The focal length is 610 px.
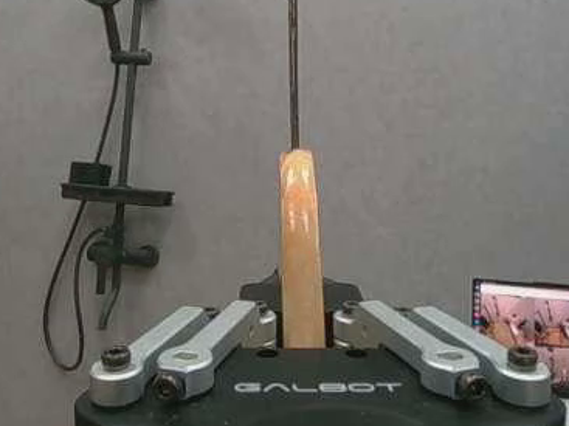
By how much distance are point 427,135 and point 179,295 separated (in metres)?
0.781

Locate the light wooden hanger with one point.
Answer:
(301, 247)

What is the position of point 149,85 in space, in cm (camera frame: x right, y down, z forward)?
(-37.4, -35.3, 165.0)

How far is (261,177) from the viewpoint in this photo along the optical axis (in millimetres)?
1615

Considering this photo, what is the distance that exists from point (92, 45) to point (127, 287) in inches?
27.04

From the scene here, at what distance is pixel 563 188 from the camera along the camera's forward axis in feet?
4.923

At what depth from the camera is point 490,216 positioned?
5.023 feet

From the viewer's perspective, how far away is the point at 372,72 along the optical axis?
1554mm

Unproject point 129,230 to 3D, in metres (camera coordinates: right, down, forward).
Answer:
(-0.428, 0.045, 1.680)

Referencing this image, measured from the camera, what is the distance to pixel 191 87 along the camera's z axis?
163.2cm

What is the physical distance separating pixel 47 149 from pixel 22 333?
0.531 m

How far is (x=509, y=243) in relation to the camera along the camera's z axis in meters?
1.528

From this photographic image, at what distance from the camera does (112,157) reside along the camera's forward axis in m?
1.675

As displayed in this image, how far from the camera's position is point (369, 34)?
1.550 metres

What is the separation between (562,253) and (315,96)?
722 mm
